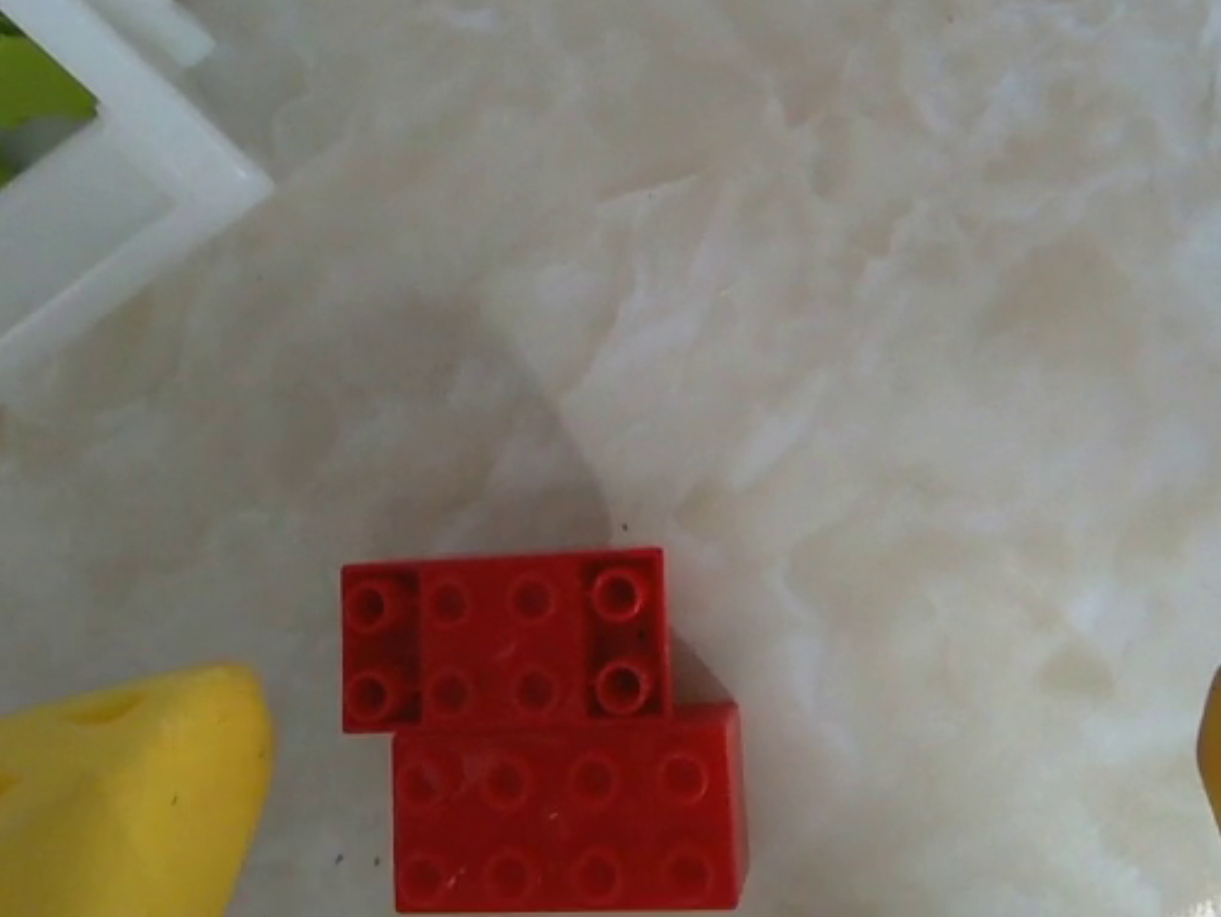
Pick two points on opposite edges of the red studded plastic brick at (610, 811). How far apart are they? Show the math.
Real span ≈ 6.3 cm
Endpoints: (395, 821), (742, 805)
Span in the image = √((742 - 395)² + (821 - 805)²) = 347 px
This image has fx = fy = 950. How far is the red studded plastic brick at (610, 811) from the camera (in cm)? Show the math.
Depth = focal length × real span / span in the image = 950 × 6.3 / 347 = 17.2 cm
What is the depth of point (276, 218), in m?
0.217
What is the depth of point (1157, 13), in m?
0.196
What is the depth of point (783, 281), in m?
0.199
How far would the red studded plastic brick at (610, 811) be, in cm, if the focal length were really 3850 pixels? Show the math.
Depth = focal length × real span / span in the image = 3850 × 6.3 / 347 = 69.9 cm
